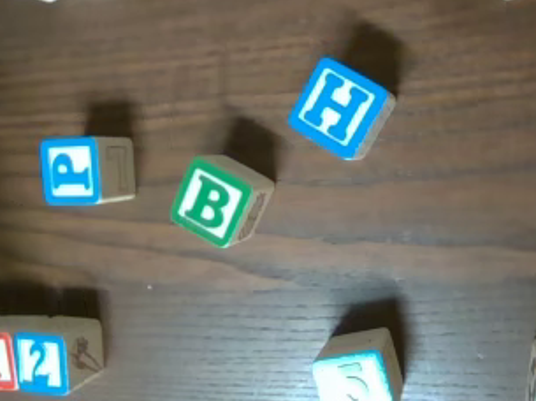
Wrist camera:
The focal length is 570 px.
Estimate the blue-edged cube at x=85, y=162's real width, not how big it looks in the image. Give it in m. Roughly 0.041 m.
